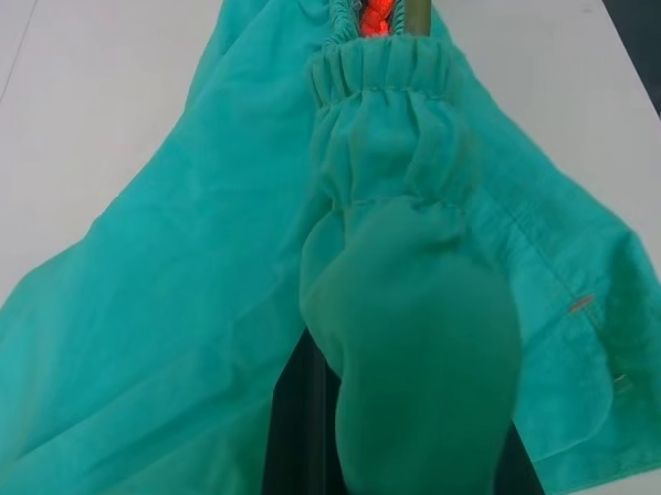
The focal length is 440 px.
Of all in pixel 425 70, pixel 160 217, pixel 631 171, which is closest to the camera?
pixel 425 70

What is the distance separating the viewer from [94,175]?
0.24 metres

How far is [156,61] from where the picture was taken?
0.28 meters

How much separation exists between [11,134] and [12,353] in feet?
0.54

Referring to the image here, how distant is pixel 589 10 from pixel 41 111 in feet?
1.12

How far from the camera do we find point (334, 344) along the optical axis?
0.06 meters

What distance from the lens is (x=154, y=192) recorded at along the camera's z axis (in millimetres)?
160

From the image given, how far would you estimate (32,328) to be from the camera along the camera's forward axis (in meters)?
0.17

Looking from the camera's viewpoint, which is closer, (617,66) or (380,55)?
(380,55)

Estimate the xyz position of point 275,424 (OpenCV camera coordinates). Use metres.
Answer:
(-0.008, 0.025, 0.062)

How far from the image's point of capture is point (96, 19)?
303 millimetres

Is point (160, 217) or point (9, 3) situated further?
point (9, 3)

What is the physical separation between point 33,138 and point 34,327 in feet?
0.49

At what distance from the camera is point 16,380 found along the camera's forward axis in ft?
0.53

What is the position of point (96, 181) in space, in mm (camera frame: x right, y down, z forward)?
(-130, -37, 240)

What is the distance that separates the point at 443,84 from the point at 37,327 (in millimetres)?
173

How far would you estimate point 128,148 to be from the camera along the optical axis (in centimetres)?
24.7

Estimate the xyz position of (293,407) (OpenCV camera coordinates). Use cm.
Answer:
(-0.5, 2.3, 6.2)

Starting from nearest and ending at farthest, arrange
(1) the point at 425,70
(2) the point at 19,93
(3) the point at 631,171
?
(1) the point at 425,70 → (3) the point at 631,171 → (2) the point at 19,93

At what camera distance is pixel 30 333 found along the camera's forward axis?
16.9 centimetres

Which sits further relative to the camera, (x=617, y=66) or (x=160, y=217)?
(x=617, y=66)

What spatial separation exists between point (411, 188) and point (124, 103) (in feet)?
0.82

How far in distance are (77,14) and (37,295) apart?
234 millimetres
